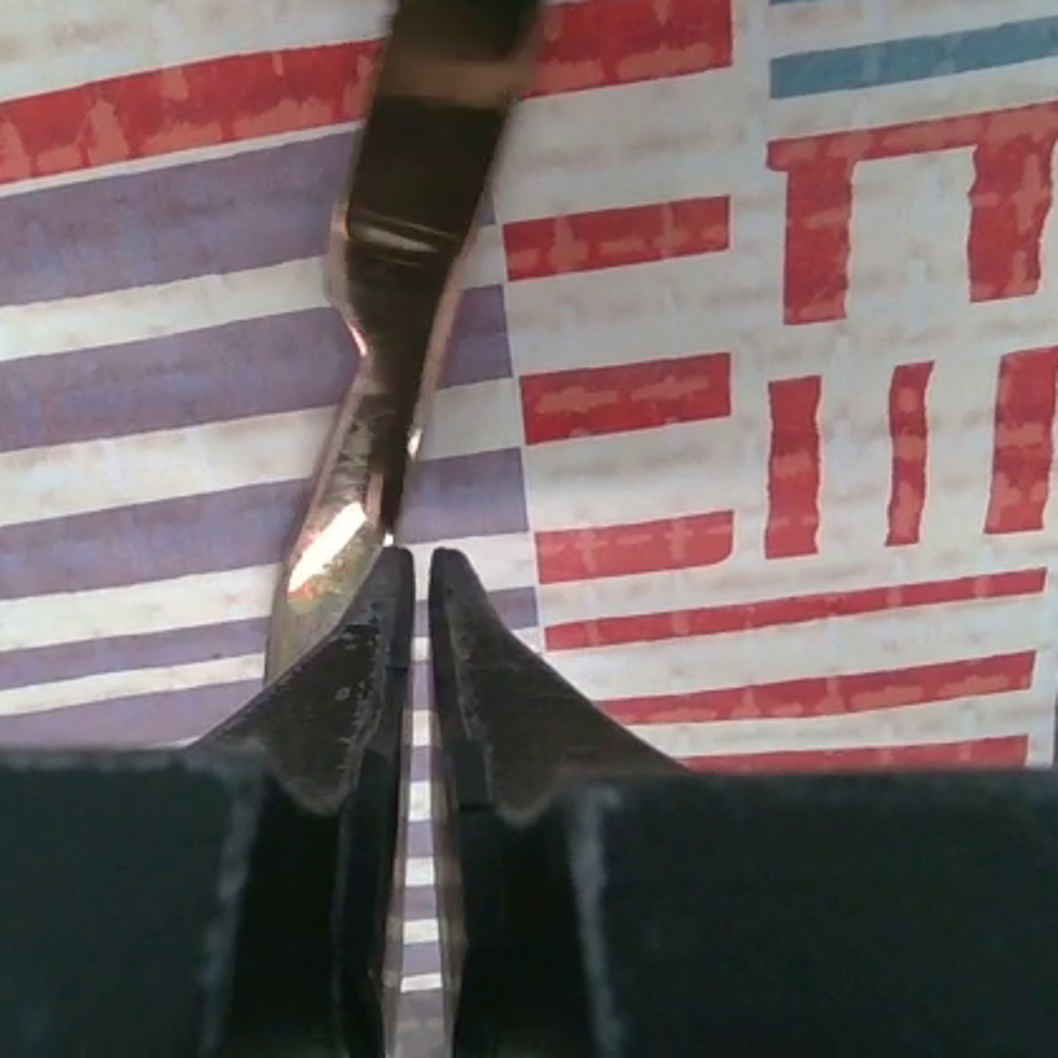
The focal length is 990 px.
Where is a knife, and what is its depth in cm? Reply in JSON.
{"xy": [459, 49], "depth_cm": 12.9}
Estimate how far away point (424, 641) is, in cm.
10.4
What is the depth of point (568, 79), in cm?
13.1
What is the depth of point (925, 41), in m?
0.13
